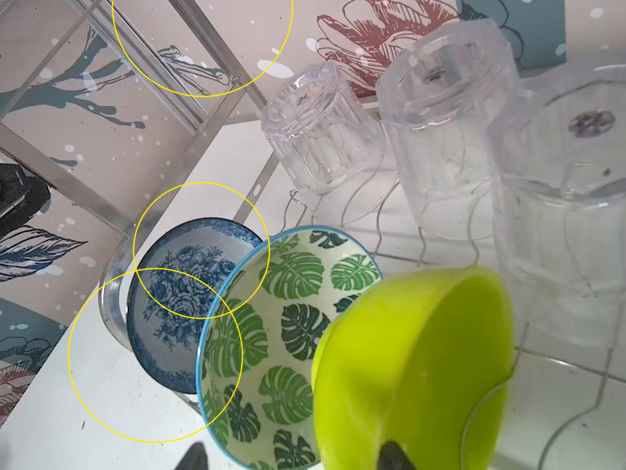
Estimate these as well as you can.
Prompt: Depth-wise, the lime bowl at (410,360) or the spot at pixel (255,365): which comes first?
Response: lime bowl at (410,360)

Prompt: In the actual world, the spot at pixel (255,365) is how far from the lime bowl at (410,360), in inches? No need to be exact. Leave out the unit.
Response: 5

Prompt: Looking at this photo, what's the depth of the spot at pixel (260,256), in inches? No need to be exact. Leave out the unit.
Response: 7

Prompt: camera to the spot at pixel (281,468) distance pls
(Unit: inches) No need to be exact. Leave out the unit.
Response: 7

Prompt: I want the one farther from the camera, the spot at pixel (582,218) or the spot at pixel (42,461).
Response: spot at pixel (42,461)

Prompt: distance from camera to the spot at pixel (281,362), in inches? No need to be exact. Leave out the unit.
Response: 9

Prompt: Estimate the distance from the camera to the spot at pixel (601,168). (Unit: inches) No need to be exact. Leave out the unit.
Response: 5

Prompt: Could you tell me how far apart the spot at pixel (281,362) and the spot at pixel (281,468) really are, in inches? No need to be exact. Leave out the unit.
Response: 2

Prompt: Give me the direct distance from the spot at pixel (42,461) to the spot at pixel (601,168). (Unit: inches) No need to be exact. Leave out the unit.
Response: 24

